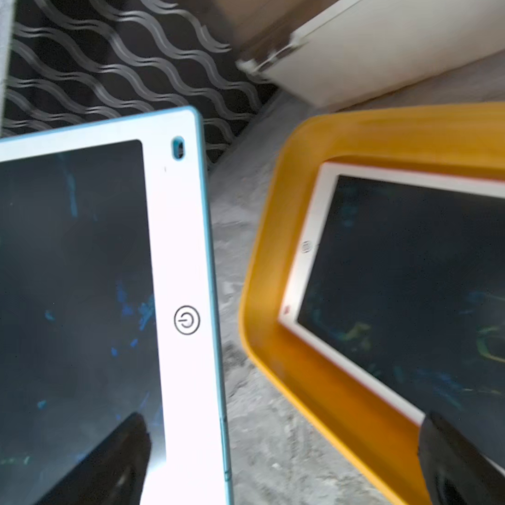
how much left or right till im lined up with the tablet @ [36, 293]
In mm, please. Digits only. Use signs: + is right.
-129
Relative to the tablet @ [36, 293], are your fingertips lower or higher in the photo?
lower
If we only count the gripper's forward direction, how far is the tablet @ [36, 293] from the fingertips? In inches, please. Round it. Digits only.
3
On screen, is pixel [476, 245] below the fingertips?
no
